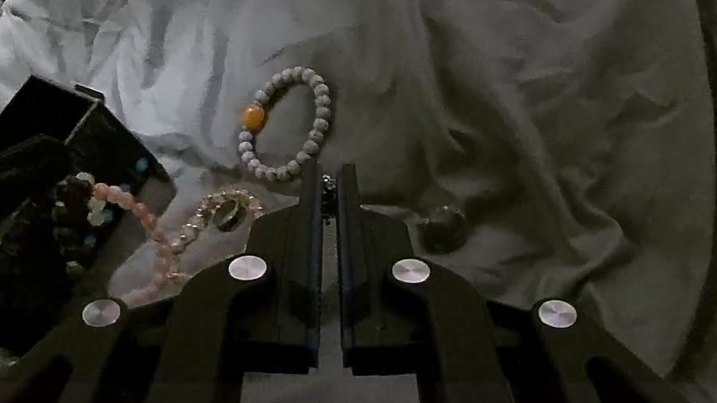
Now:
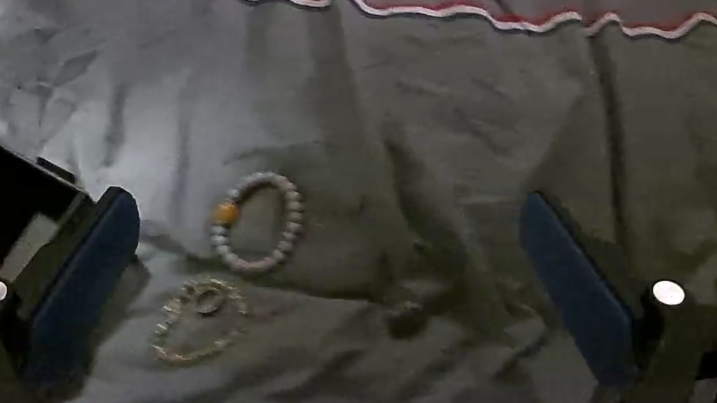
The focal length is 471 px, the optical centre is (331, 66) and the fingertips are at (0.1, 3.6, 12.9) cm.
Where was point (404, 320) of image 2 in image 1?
[440, 231]
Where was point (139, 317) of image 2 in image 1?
[159, 236]
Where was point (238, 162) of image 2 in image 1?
[269, 62]
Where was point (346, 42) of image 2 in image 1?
out of view
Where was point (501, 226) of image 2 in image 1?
[565, 104]
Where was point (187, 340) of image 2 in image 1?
[199, 257]
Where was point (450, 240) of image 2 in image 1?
[499, 125]
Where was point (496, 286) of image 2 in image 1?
[559, 183]
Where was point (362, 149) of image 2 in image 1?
[394, 27]
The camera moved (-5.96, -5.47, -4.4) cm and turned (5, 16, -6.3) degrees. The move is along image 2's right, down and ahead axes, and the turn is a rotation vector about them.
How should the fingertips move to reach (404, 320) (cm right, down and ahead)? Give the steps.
Match in image 1: (440, 231)
Lens distortion: noticeable, but triangulation still works here
Without the rotation = (440, 231) rotated by (-5, -16, 6.3) degrees = (287, 279)
Parallax in x = 287 - 404 = -117 px
Pixels from centre = 287 - 331 = -44 px
Depth = (focal length * move right - pixels from centre * move ahead) / parallax = (471 * (-5.96) - (-44) * (-4.4)) / (-117) = (-2807.16 - 193.6) / (-117) = -3000.76 / (-117) = 25.6 cm
Right of the camera: about 4.4 cm
Down from the camera: about 15.6 cm
Offset = (right, down, depth) - fingertips = (4.4, 15.6, 25.6) - (0.1, 3.6, 12.9) = (4.3, 12.0, 12.7) cm
Between the fingers? no
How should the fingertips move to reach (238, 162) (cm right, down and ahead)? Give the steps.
Match in image 1: (269, 62)
Lens distortion: small
Without the rotation = (269, 62) rotated by (-5, -16, 6.3) degrees = (125, 90)
Parallax in x = 125 - 238 = -113 px
Pixels from centre = 125 - 331 = -206 px
Depth = (focal length * move right - pixels from centre * move ahead) / parallax = (471 * (-5.96) - (-206) * (-4.4)) / (-113) = (-2807.16 - 906.4) / (-113) = -3713.56 / (-113) = 32.9 cm
Right of the camera: about -6.7 cm
Down from the camera: about 6.8 cm
Offset = (right, down, depth) - fingertips = (-6.7, 6.8, 32.9) - (0.1, 3.6, 12.9) = (-6.8, 3.2, 20.0) cm
Between the fingers? no
